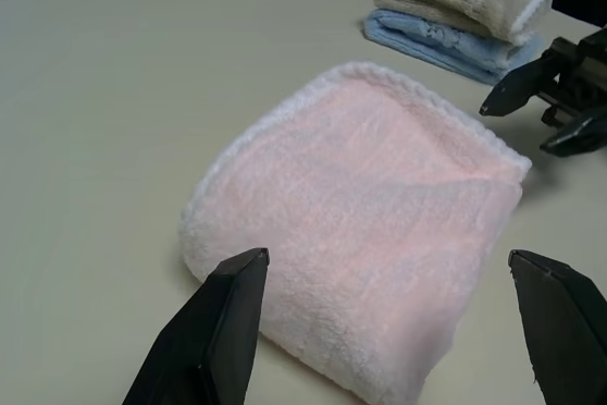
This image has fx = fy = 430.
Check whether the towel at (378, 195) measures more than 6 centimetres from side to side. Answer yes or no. yes
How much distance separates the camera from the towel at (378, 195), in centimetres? 21.1 centimetres
